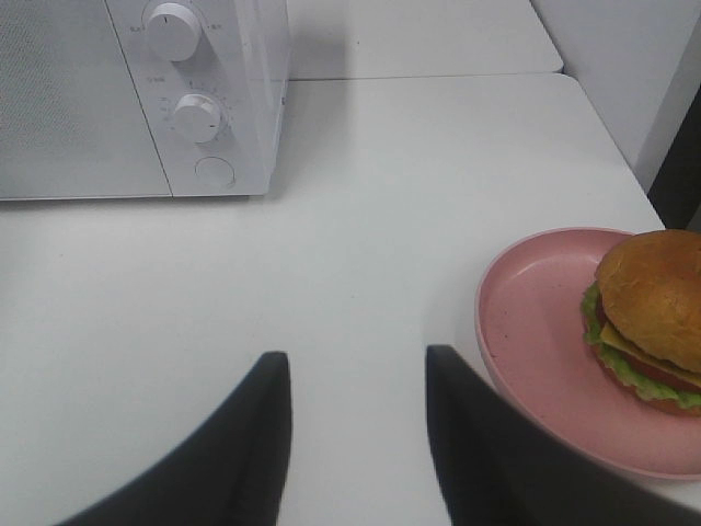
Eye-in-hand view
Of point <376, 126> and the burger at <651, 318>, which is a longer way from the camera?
The farther one is point <376, 126>.
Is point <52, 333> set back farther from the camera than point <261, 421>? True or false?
true
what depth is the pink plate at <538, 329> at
Looks like 42 centimeters.
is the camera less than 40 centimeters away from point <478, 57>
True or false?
false
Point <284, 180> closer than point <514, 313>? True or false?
false
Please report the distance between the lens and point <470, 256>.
Around 48 centimeters.
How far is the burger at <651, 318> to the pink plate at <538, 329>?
Around 10 centimeters, point to point.
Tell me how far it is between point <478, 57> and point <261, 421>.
The distance is about 72 centimeters.
